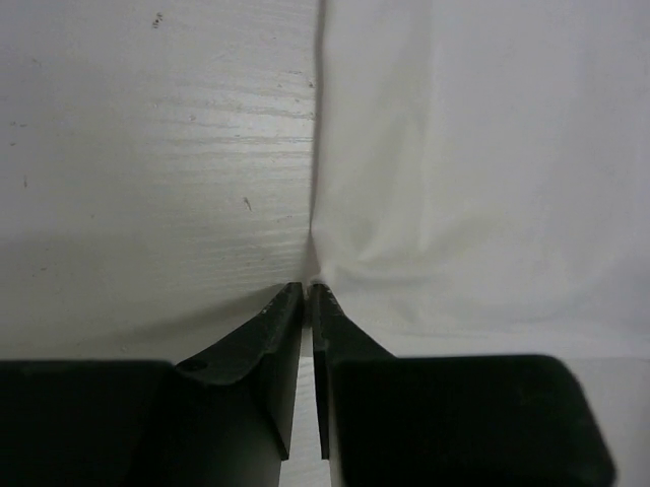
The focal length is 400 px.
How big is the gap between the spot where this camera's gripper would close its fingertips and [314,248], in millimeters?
18

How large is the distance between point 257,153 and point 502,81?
124 millimetres

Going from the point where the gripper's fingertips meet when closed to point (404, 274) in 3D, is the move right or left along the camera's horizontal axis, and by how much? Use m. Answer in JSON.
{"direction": "right", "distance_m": 0.043}

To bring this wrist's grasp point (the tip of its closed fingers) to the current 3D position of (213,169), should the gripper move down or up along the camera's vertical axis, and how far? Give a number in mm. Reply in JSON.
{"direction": "up", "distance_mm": 44}

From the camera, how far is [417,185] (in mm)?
171

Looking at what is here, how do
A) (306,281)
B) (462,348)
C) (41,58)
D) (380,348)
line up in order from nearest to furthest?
(380,348), (41,58), (306,281), (462,348)

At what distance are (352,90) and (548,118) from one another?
0.369 ft

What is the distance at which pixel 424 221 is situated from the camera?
17.4 cm

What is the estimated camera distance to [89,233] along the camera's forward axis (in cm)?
12.4

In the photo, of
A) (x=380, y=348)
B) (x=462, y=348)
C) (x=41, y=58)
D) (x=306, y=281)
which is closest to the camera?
(x=380, y=348)

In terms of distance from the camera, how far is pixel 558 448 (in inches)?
1.16

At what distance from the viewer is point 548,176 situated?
203 mm

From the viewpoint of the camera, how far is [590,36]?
0.205 m

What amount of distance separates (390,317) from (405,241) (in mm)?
33

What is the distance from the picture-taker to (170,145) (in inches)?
5.15

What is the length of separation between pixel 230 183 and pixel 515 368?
0.122 m

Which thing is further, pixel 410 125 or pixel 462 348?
pixel 462 348

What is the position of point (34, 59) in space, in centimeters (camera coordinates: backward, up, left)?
(-11.4, 5.5, 8.3)

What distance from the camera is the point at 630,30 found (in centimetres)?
21.7

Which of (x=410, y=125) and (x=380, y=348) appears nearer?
(x=380, y=348)

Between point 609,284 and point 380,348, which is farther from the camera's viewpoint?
point 609,284

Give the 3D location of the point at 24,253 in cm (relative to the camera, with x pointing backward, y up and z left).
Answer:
(-11.8, -0.1, 8.8)

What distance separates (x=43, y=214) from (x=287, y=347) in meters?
0.084

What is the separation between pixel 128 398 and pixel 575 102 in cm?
24.6

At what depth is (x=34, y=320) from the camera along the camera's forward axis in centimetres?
12.1

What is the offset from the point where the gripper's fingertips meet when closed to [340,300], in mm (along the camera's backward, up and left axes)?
(-12, -4, -14)

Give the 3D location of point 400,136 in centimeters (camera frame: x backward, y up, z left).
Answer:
(-16.5, 4.7, -3.5)
